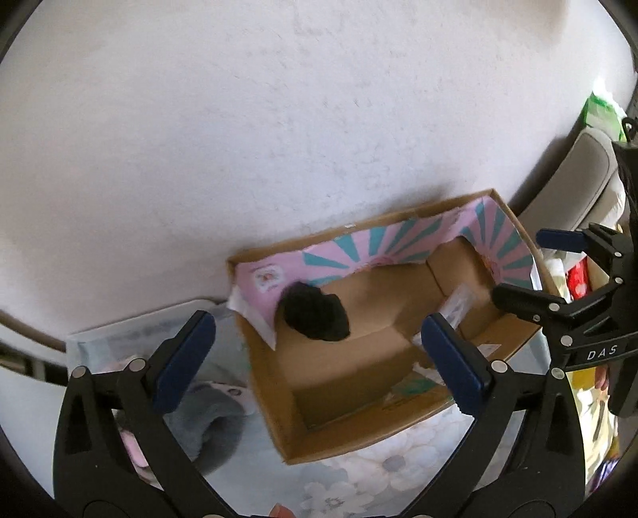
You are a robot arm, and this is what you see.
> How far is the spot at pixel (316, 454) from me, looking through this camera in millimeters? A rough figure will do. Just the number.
135
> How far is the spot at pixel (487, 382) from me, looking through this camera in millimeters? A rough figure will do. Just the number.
58
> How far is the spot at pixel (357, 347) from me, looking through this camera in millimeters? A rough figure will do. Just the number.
238
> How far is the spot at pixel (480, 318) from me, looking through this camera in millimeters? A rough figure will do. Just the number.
237
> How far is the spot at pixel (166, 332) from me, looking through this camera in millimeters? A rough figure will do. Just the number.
242
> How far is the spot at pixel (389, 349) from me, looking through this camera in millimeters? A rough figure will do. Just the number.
236
